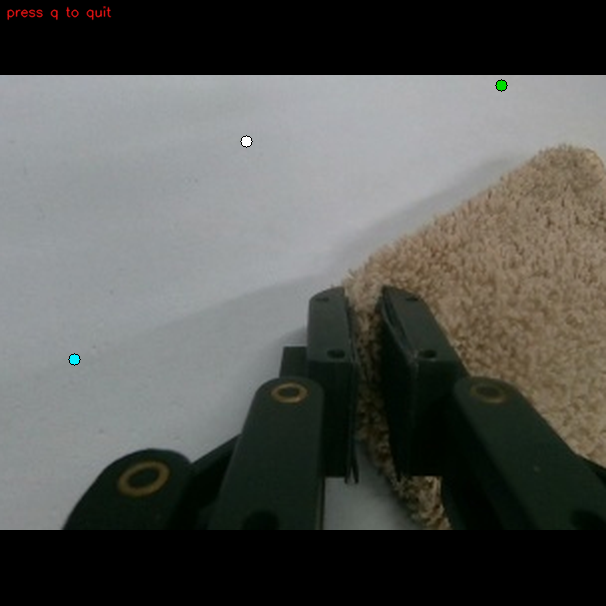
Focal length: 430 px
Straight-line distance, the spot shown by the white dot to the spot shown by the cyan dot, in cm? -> Around 7.9 cm.
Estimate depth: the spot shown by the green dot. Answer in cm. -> Around 18.3 cm.
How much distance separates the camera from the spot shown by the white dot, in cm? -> Around 13.4 cm.
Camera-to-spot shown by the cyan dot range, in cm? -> Around 9.7 cm.
